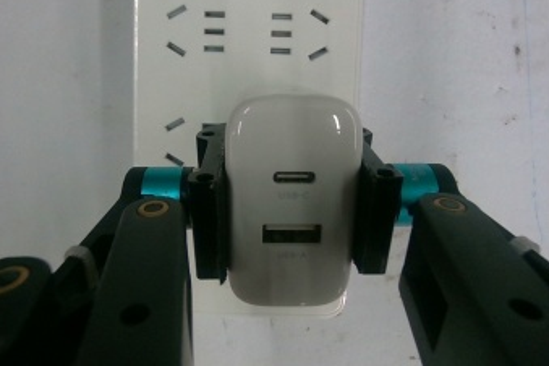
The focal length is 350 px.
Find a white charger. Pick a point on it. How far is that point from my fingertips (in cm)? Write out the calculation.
Where the fingertips would meet: pixel (279, 191), depth ≈ 11.2 cm
White charger: pixel (293, 133), depth ≈ 8.9 cm
Forward = object depth − fingertip depth = 8.9 − 11.2 = -2.3 cm
Right of the fingertips ≈ 0.2 cm
Down from the fingertips ≈ -1.6 cm
Distance = √(forward² + right² + down²) = √((-2.3)² + 0.2² + (-1.6)²) = 2.8 cm
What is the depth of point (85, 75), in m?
0.163
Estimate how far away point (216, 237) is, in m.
0.086
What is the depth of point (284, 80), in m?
0.135
